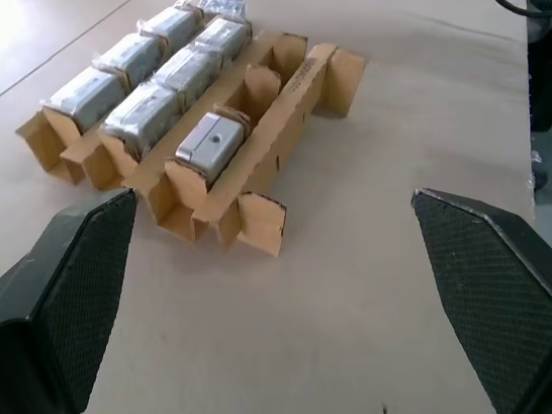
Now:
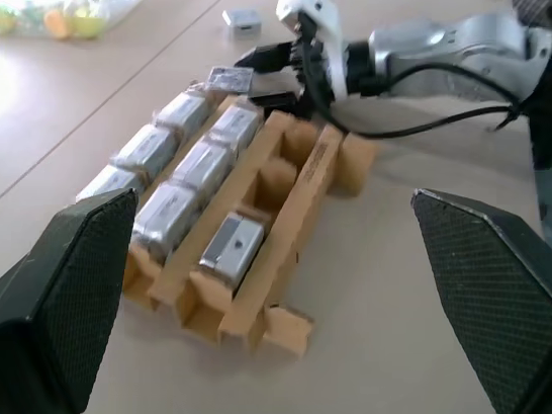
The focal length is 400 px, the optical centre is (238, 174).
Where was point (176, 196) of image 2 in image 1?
[155, 95]
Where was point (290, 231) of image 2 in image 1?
[271, 132]
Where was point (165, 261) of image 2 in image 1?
[141, 156]
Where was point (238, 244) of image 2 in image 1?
[215, 139]
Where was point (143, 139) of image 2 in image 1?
[126, 45]
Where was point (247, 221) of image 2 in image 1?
[226, 119]
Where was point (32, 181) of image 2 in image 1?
[15, 92]
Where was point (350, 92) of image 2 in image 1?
moved
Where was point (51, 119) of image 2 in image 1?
[37, 39]
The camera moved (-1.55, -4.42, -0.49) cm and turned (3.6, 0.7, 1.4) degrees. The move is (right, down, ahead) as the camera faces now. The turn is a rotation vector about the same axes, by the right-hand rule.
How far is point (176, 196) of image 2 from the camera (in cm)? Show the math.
Same point in image 1: (155, 95)
Lens distortion: small
Corrected for the turn = (155, 95) rotated by (-3.6, -0.7, -1.4) degrees = (149, 123)
Shift in y = 123 − 196 = -73 px
Pixels from centre = 123 − 174 = -51 px
Depth = (focal length × move down − pixels from centre × move ahead) ÷ shift = (400 × (-4.42) − (-51) × (-0.49)) ÷ (-73) = (-1768 − 24.99) ÷ (-73) = -1792.99 ÷ (-73) = 24.6 cm
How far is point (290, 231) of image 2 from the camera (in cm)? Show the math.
Same point in image 1: (271, 132)
Lens distortion: small
Corrected for the turn = (271, 132) rotated by (-3.6, -0.7, -1.4) degrees = (265, 157)
Shift in y = 157 − 231 = -74 px
Pixels from centre = 157 − 174 = -17 px
Depth = (focal length × move down − pixels from centre × move ahead) ÷ shift = (400 × (-4.42) − (-17) × (-0.49)) ÷ (-74) = (-1768 − 8.33) ÷ (-74) = -1776.33 ÷ (-74) = 24.0 cm
